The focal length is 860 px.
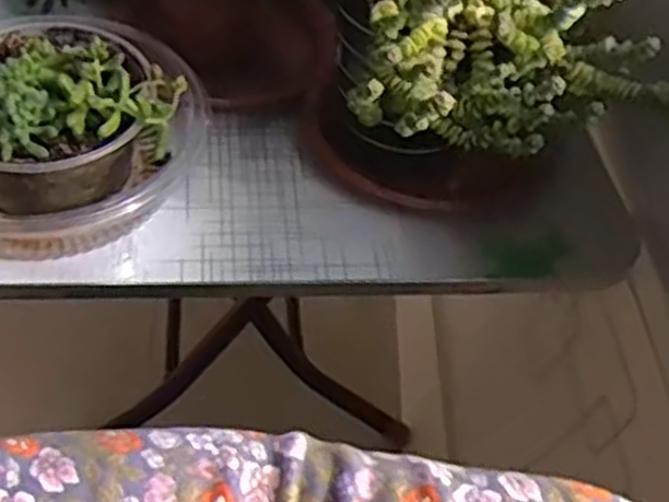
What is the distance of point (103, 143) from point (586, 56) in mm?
333

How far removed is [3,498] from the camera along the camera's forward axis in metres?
0.216

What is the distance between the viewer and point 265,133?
741 millimetres

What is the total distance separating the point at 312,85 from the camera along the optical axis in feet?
2.468

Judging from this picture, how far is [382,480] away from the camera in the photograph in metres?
0.263

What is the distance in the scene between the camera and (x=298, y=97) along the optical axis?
0.748 meters

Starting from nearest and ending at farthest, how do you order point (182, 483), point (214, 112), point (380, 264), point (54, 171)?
point (182, 483), point (54, 171), point (380, 264), point (214, 112)

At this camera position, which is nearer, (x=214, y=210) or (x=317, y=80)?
(x=214, y=210)

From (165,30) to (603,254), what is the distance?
46.9 cm

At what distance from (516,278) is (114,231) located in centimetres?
30.8

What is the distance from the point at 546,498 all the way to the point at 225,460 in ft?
0.323

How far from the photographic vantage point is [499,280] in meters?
0.672

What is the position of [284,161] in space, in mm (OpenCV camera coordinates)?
(-42, -76, 725)

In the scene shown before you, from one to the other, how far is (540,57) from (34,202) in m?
0.365

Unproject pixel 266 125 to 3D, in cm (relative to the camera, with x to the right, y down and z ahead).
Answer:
(-5.9, -10.9, 74.5)

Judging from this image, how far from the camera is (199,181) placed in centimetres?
69.7

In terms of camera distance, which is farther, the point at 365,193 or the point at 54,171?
the point at 365,193

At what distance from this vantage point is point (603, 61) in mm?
579

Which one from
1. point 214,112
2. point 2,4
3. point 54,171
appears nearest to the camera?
point 54,171

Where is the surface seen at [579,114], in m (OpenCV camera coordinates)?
(0.161, -0.090, 0.584)

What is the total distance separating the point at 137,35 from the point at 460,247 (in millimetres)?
316

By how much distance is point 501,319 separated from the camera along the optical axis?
915 mm

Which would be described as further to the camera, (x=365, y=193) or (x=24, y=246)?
(x=365, y=193)
